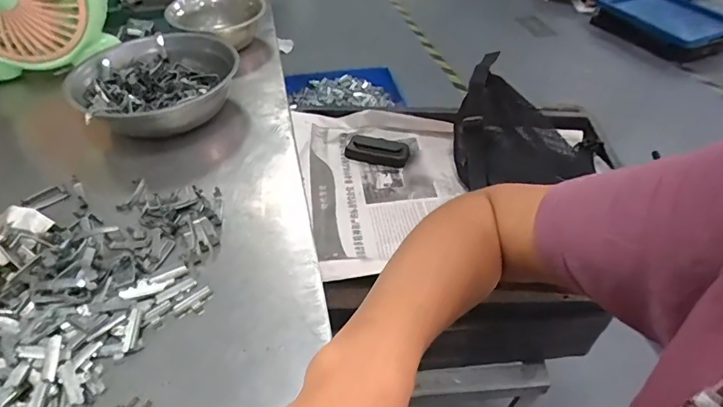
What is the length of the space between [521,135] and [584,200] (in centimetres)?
44.3

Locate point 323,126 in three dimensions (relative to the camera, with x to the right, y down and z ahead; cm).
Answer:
(-6.5, -13.4, 76.5)

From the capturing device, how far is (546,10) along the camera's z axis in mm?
2354

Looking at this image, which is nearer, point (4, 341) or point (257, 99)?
point (4, 341)

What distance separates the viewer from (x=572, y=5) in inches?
95.97

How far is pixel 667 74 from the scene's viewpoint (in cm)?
196.6

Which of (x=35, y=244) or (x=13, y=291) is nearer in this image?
(x=13, y=291)

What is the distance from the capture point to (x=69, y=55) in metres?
0.612

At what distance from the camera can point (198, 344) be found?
1.137 feet

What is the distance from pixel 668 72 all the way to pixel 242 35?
6.707ft

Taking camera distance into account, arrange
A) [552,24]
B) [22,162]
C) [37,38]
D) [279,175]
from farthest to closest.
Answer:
1. [552,24]
2. [22,162]
3. [37,38]
4. [279,175]

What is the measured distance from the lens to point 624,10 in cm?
216.3

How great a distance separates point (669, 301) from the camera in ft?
0.742

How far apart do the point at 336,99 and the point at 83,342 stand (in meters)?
1.357

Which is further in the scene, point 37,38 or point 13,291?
point 37,38

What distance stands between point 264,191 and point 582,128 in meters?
0.568

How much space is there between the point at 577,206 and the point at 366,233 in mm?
370

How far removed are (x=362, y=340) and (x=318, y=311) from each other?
15.0 centimetres

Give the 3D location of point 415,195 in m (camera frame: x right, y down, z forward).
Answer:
(0.081, -0.012, 0.663)

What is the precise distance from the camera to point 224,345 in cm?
34.6

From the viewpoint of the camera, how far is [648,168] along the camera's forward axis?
0.242 m

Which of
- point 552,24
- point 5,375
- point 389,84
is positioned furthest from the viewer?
point 552,24

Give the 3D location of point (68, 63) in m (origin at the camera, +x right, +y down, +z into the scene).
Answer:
(-0.409, -0.196, 0.619)
